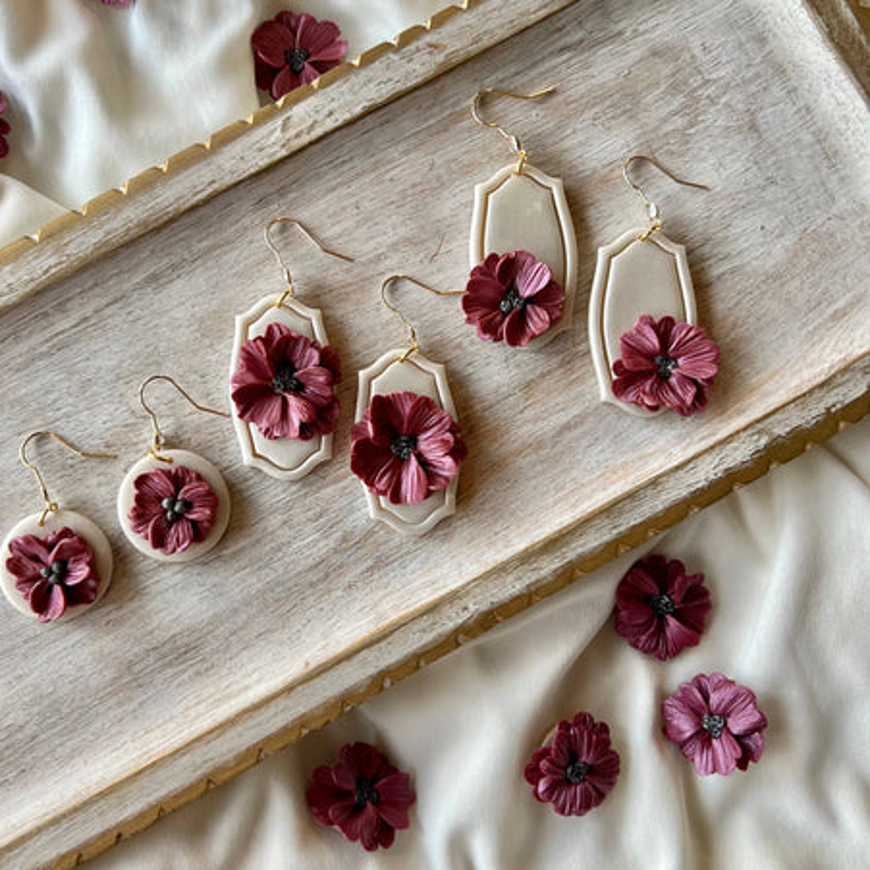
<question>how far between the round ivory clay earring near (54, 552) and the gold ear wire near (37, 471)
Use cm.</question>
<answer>Around 1.8 centimetres</answer>
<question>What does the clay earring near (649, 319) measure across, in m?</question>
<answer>Around 0.021 metres</answer>
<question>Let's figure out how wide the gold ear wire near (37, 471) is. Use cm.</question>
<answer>Around 1.8 centimetres</answer>
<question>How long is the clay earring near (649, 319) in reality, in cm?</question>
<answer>Around 5.1 centimetres</answer>
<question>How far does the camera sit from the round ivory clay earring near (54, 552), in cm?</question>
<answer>Around 37.6 centimetres</answer>
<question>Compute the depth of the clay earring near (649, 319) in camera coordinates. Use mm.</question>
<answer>Around 376 millimetres</answer>
